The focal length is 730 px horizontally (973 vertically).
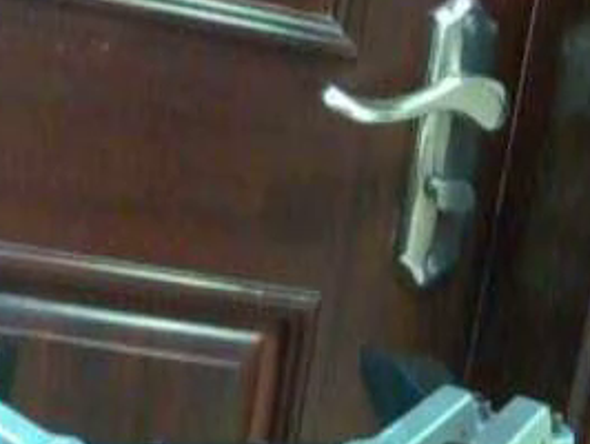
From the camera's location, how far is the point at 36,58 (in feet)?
1.484

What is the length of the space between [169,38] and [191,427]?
0.701 ft

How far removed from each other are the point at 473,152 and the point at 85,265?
273mm

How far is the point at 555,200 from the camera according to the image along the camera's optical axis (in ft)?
1.672

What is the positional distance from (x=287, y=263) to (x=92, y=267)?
5.47 inches

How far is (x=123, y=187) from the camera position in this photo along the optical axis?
48.8cm

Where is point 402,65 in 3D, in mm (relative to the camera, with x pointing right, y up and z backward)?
(73, 83, -526)

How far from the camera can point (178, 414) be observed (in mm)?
537

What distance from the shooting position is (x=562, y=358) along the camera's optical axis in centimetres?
50.2

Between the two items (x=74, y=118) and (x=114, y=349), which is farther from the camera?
(x=114, y=349)

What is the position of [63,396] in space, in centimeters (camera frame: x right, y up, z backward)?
(-16.4, -9.3, -50.8)

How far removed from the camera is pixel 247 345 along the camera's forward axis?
0.540m

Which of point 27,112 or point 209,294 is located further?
point 209,294

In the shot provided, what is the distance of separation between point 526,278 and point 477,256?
4.1cm

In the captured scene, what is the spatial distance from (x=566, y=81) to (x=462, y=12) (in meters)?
0.072

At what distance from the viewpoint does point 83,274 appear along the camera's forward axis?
0.493 metres

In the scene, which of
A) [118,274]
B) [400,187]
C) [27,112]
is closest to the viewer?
[27,112]

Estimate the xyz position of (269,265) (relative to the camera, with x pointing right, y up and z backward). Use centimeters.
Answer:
(-2.0, -2.2, -53.1)

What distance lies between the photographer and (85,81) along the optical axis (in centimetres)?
46.5

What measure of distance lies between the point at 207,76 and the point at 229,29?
0.028 m

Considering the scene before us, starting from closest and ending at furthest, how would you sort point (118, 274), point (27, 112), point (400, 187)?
point (27, 112) → point (118, 274) → point (400, 187)

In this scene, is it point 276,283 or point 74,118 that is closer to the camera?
point 74,118

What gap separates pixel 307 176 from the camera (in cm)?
52.4
